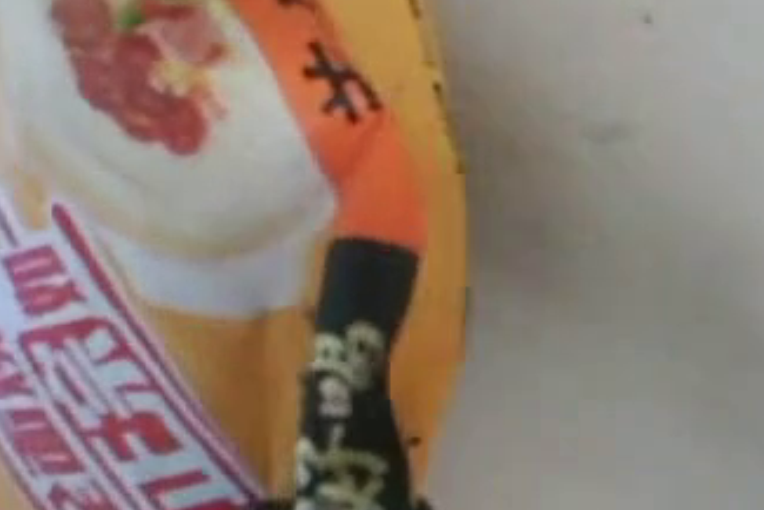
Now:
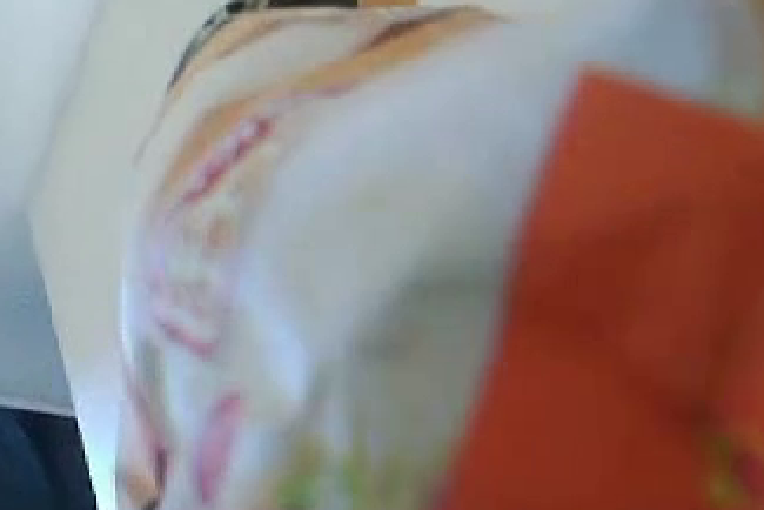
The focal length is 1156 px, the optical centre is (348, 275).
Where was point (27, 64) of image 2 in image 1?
out of view
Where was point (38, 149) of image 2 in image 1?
out of view
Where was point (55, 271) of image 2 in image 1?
out of view
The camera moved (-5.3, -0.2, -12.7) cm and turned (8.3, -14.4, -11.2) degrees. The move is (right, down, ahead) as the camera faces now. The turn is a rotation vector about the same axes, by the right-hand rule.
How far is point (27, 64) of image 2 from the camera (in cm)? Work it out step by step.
Same point in image 1: out of view, so can't triangulate
Estimated depth ≈ 86.0 cm
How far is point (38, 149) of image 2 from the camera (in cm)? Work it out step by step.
Same point in image 1: out of view, so can't triangulate
Estimated depth ≈ 90.3 cm
